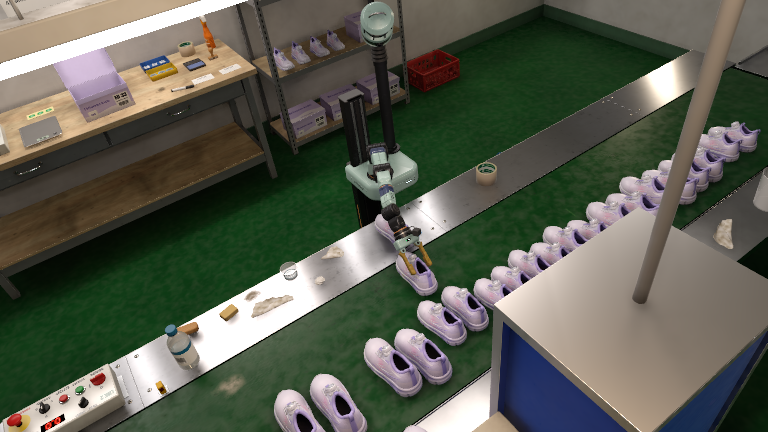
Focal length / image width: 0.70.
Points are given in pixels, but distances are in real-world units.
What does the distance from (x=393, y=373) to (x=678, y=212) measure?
133.1cm

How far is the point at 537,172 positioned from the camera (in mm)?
2412

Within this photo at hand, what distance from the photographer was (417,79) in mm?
4619

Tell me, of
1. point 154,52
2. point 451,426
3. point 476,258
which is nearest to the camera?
point 451,426

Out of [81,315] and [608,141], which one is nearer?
[608,141]

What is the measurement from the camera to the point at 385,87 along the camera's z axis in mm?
2257

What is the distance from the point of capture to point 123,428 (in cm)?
169.1

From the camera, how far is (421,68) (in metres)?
4.840

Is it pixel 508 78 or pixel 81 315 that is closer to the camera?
pixel 81 315

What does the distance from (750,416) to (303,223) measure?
254.2 centimetres

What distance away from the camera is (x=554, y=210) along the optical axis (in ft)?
7.288

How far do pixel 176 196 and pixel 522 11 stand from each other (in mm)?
3788

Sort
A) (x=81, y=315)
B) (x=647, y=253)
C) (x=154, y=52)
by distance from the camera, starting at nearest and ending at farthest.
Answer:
(x=647, y=253), (x=81, y=315), (x=154, y=52)

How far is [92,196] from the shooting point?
3.578 metres

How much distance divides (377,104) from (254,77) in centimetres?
97.9

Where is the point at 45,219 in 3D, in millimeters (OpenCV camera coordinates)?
(-2157, 22, 3444)

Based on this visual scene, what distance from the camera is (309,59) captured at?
12.565 ft

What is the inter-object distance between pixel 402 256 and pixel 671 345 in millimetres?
1136

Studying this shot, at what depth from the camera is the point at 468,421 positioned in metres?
1.583

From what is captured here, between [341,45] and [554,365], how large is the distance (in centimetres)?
342.6

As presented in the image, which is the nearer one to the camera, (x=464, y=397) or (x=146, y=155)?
(x=464, y=397)

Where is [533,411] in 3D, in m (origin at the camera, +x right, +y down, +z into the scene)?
(0.296, 0.387, 1.070)

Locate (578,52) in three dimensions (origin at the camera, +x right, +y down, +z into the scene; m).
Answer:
(1.753, -1.473, 4.870)
